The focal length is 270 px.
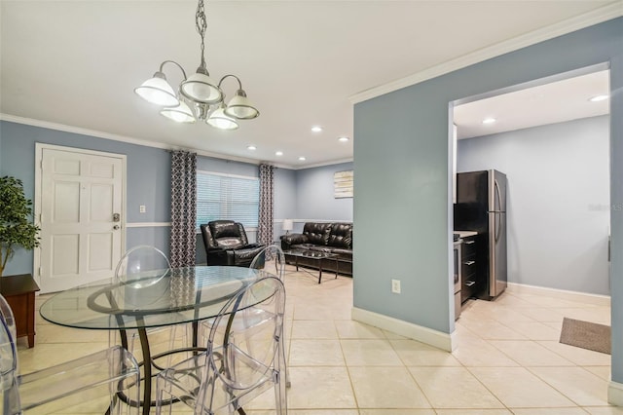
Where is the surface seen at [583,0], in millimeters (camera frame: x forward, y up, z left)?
(1544, 1179, -1551)

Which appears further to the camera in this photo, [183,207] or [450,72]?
[183,207]

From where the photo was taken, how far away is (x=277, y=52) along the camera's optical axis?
203 cm

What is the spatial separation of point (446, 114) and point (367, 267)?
5.10 ft

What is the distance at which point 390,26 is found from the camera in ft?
5.76

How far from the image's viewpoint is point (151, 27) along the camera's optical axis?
1.75m

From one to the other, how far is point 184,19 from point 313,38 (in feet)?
2.72

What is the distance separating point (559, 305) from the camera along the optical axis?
128 inches

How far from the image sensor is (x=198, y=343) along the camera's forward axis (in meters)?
2.06

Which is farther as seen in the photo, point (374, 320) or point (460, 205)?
point (460, 205)

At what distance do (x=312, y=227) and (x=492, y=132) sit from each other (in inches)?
148

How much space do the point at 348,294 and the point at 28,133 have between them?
4778 millimetres

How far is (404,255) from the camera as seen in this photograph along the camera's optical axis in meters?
2.46

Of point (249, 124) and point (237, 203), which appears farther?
point (237, 203)

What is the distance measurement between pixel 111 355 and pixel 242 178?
5.01m

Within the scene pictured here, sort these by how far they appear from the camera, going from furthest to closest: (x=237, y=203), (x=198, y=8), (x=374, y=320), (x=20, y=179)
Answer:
1. (x=237, y=203)
2. (x=20, y=179)
3. (x=374, y=320)
4. (x=198, y=8)

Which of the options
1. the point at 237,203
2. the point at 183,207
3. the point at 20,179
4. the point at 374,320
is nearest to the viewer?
the point at 374,320

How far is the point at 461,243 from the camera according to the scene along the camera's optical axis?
301cm

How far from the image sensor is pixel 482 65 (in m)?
2.06

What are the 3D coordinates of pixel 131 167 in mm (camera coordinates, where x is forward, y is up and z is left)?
(4469, 667, 2964)

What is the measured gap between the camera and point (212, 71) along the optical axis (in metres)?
2.32

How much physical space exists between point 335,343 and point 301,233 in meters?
4.66

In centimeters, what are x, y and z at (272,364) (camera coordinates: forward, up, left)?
(131, -76, 19)
